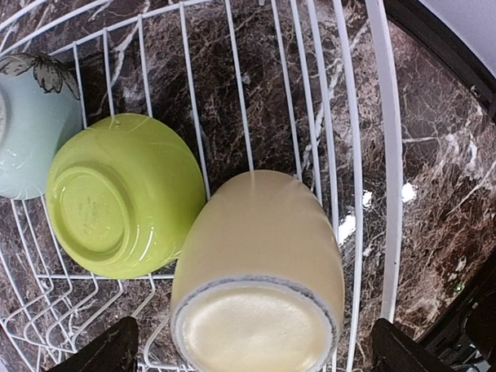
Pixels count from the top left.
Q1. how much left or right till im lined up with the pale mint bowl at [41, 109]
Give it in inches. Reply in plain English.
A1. Close to 5.4 inches left.

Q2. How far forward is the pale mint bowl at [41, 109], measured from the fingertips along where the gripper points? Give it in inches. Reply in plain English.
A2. It's 3.4 inches.

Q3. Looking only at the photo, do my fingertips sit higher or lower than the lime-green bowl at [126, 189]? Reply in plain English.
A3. The fingertips are lower in the photo.

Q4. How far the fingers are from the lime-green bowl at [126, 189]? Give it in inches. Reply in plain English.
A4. 3.7 inches in a straight line.

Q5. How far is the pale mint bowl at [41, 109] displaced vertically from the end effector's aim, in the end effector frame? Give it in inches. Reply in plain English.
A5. Looks like 3.1 inches up.

